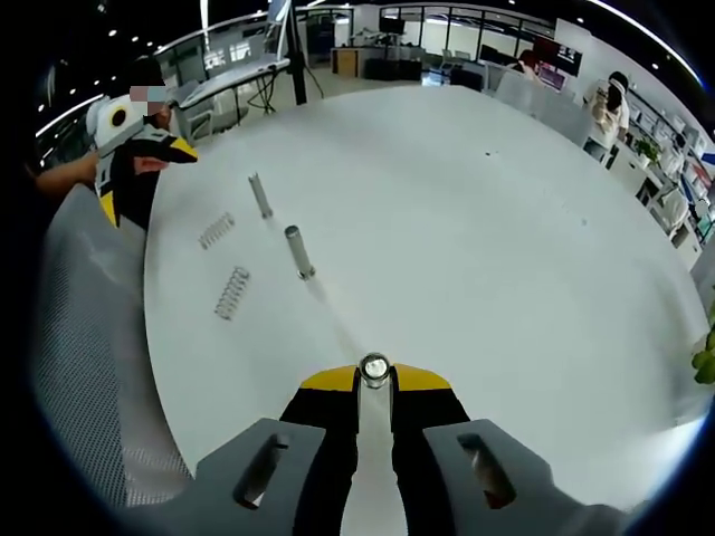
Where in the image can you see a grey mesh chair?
[89, 367]

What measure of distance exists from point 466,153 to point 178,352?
19.50 inches

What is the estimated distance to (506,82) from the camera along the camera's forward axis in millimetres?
660

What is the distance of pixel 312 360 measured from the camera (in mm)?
168

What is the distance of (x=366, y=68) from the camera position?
3785mm

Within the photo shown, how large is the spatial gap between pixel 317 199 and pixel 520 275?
0.25 meters

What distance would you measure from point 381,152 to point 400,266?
222 millimetres

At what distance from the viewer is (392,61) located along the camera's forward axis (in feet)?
11.80

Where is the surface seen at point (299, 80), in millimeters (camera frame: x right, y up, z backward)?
(-210, 561, -554)

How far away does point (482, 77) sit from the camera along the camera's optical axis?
3099 mm

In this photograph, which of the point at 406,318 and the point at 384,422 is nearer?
the point at 384,422

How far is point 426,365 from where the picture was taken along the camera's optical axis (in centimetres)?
16.6

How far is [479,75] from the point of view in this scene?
309.2cm

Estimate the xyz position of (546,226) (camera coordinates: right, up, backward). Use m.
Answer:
(0.250, 0.051, -0.260)

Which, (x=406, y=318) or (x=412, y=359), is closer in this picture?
(x=412, y=359)

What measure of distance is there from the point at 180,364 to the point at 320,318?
0.486ft

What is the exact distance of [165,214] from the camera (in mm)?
280
